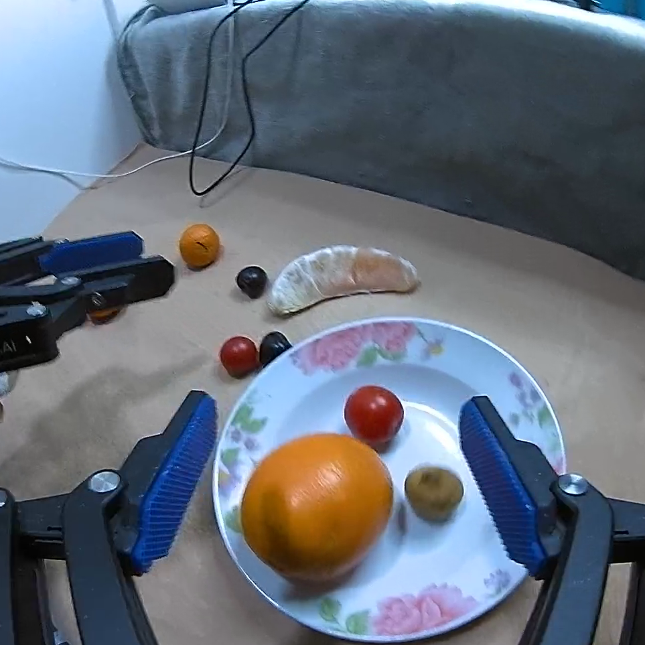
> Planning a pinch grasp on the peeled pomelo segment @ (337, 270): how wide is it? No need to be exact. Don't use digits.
Four centimetres
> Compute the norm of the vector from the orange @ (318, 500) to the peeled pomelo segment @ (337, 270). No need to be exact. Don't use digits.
Nineteen centimetres
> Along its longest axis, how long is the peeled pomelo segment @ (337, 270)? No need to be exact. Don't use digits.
Ten centimetres
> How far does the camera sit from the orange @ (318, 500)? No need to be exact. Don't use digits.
Fifteen centimetres
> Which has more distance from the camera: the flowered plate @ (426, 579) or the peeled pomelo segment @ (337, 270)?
The peeled pomelo segment
